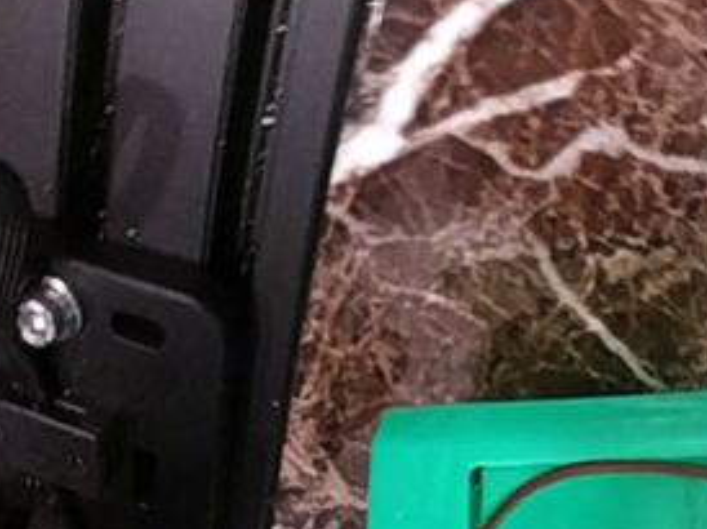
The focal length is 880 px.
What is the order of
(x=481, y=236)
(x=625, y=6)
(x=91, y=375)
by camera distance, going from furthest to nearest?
(x=91, y=375), (x=481, y=236), (x=625, y=6)

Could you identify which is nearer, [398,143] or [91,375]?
[398,143]

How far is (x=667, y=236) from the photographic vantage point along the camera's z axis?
0.13 metres

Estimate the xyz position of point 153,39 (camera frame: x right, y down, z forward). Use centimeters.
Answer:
(-3.3, -3.6, 13.9)

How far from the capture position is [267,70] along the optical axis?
14.1 cm

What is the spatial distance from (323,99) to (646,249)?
56mm

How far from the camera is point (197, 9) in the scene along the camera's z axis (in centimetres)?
13.5

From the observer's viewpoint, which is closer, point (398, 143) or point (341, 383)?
point (398, 143)

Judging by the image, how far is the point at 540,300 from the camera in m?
0.14

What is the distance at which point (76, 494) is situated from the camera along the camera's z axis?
0.610 feet

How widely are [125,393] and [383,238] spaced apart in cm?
6.5

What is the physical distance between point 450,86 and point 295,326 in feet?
0.17

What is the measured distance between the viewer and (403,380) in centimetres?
15.6

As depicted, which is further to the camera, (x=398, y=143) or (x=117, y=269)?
(x=117, y=269)

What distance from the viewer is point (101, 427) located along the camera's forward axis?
0.581 ft

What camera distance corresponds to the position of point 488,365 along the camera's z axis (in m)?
0.15

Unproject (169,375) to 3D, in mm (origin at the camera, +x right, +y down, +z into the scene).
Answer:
(-36, 21, 167)

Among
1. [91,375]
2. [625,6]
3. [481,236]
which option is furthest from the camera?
[91,375]

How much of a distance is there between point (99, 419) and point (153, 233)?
4.7 centimetres

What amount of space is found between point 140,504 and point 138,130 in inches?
3.31

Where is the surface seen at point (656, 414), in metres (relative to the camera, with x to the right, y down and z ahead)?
(0.041, 0.020, 0.114)

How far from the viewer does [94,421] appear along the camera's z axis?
177 mm
